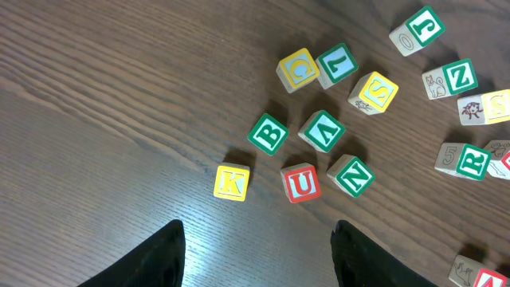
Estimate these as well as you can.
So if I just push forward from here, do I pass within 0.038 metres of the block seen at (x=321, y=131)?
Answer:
no
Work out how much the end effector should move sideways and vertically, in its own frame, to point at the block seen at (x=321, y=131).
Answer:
Shift 6.1 centimetres to the right and 2.5 centimetres down.
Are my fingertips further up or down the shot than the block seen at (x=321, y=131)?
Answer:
The fingertips are further down in the shot.
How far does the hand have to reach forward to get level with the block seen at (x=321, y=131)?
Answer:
The block seen at (x=321, y=131): 15.3 centimetres.
